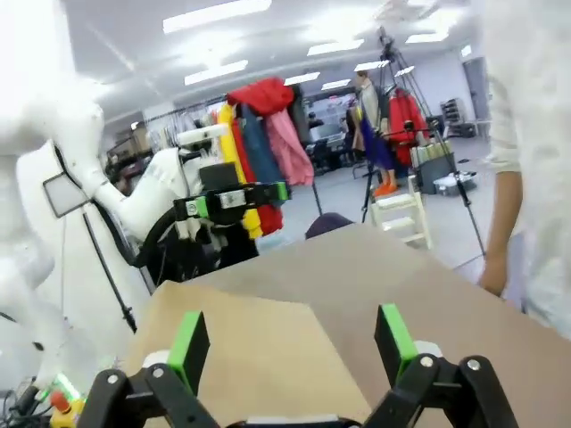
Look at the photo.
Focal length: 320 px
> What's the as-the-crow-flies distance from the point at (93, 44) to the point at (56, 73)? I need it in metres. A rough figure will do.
It comes to 1.5m.
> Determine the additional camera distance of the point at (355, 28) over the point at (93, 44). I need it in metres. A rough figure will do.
Roughly 1.9m.
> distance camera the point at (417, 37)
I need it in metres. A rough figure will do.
4.7m, roughly.
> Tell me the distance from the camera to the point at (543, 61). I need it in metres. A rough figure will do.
Roughly 0.3m from the viewpoint.
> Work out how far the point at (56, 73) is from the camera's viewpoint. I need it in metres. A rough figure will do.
Roughly 1.3m from the viewpoint.
